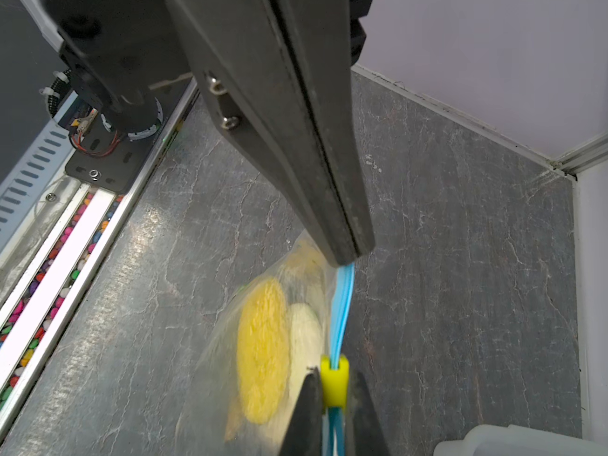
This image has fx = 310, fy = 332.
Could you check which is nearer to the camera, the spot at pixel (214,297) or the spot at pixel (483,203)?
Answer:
The spot at pixel (214,297).
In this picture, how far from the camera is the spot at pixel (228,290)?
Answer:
40.7 cm.
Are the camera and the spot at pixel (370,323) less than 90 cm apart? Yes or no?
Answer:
Yes.
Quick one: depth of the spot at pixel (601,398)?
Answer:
46.9 cm.
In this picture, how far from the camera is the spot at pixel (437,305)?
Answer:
46.0 cm.
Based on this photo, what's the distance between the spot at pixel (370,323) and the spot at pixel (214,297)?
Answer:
20.9 cm.
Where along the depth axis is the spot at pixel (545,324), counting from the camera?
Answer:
49.0 cm.
